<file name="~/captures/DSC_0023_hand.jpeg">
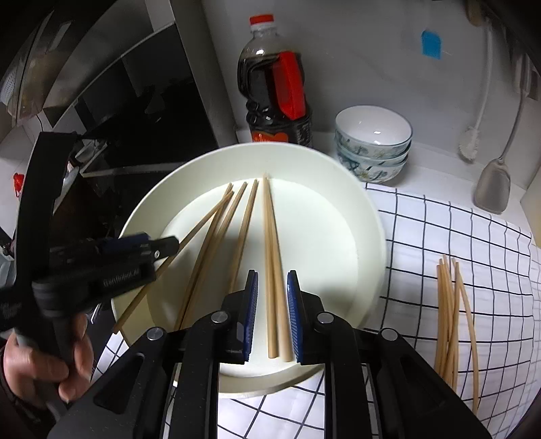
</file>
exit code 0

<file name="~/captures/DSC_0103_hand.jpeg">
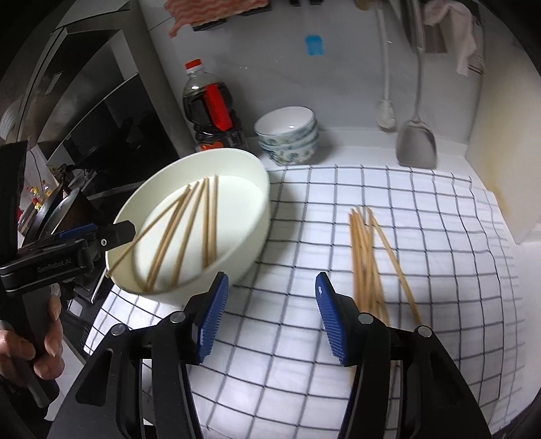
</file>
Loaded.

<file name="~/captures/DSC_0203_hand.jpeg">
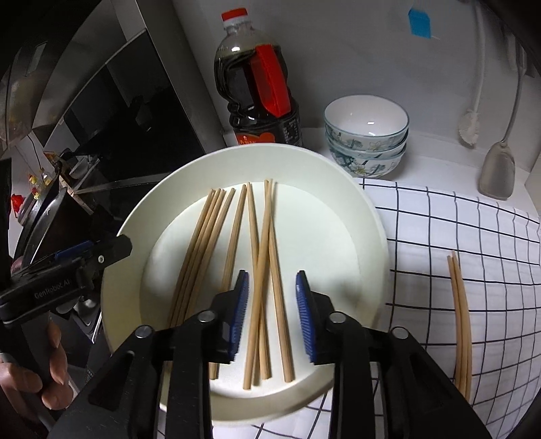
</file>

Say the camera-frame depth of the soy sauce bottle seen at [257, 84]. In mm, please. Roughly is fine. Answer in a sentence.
The z-distance from the camera to the soy sauce bottle seen at [257, 84] is 211 mm.
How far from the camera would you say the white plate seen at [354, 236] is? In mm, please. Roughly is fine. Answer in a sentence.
The white plate seen at [354, 236] lies at roughly 195 mm from the camera.
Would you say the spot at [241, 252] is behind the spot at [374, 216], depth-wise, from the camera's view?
yes
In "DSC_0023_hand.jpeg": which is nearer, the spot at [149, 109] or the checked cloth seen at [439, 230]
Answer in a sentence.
Comparing the spot at [149, 109] with the checked cloth seen at [439, 230], the nearer to the camera is the checked cloth seen at [439, 230].
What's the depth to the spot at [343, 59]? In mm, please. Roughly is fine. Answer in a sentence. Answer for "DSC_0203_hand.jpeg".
The range from the camera to the spot at [343, 59] is 216 mm.
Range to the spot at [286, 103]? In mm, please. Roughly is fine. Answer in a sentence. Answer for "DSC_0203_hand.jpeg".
Measured from the camera, the spot at [286, 103] is 223 mm away.
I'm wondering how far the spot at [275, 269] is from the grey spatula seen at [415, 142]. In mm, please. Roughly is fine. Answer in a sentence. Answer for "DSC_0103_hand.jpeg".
The straight-line distance between the grey spatula seen at [415, 142] and the spot at [275, 269] is 344 mm.
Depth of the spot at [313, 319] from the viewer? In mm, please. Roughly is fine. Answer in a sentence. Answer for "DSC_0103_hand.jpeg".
As far as I can tell, the spot at [313, 319] is 224 mm from the camera.
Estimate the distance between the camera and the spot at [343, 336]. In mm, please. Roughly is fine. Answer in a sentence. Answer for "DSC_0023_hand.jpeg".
The spot at [343, 336] appears at a camera distance of 64 mm.
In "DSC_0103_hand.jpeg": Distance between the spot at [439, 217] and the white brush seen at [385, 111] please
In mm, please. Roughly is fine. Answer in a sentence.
From the spot at [439, 217] to the white brush seen at [385, 111] it is 241 mm.
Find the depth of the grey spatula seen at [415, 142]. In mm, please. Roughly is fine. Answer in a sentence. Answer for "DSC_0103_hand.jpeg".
Looking through the camera, the grey spatula seen at [415, 142] is about 296 mm away.
